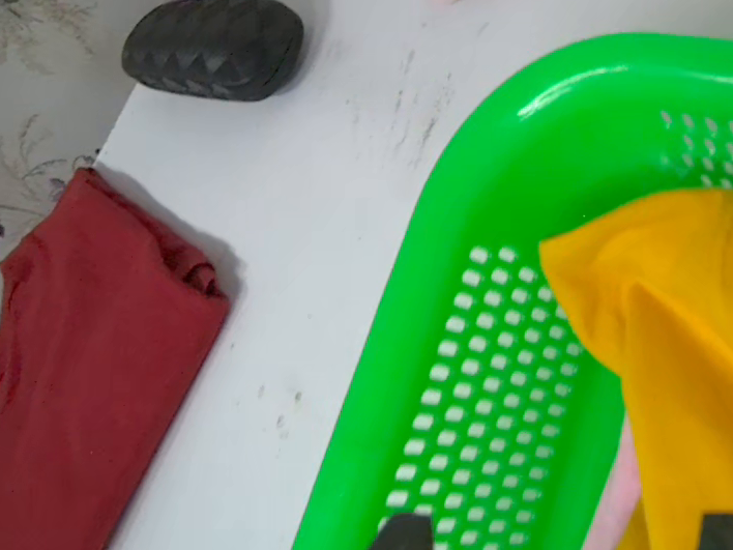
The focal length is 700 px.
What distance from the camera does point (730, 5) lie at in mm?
258

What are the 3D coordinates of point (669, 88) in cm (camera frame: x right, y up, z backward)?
(8.5, 4.8, -17.8)

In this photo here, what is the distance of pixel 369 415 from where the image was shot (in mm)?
224

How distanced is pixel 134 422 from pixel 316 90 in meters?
0.196

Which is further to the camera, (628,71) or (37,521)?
(37,521)

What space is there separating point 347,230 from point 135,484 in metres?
0.175

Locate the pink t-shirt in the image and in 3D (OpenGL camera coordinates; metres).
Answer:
(604,501), at (0.087, -0.076, -0.253)

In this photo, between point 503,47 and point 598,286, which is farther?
point 503,47

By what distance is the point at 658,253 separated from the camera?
0.634 feet

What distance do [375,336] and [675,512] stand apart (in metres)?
0.100

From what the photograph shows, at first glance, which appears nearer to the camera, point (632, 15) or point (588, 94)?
point (588, 94)

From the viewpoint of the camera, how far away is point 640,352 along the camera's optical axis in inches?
7.99

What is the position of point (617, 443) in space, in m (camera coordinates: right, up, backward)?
(0.093, -0.058, -0.253)

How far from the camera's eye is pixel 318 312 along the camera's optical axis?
0.386 metres

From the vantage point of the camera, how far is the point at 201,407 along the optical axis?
430mm

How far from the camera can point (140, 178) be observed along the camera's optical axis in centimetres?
52.8

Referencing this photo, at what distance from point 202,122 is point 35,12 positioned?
17.5cm

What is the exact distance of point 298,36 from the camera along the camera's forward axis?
431 millimetres
